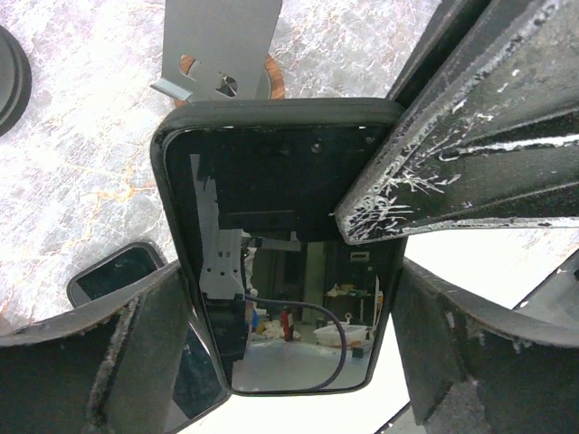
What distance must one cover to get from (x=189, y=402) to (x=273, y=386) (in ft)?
0.53

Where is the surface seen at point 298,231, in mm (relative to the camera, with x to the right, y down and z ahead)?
(1, 4, 116)

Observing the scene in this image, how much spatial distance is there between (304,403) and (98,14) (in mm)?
376

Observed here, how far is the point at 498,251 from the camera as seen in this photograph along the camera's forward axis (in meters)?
0.33

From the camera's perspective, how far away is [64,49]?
293 mm

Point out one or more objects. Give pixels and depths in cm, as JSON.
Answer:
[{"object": "grey phone stand", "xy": [222, 41], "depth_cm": 21.5}, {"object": "black-cased phone", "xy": [271, 181], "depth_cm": 10.4}]

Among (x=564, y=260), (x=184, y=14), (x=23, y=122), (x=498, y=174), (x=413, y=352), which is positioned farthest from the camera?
(x=564, y=260)

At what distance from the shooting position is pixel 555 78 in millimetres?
71

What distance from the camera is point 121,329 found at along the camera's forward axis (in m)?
0.09

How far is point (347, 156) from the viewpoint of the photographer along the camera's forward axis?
0.10 m

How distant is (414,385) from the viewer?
115mm

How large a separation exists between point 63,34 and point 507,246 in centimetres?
43.2

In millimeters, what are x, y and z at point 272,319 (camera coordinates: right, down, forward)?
(-9, 40, 141)

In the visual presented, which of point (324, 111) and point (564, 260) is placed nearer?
point (324, 111)

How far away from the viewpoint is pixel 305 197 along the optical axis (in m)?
0.11

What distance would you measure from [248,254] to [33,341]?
6.7 centimetres

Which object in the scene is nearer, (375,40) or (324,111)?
(324,111)

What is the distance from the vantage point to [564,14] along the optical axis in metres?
0.06
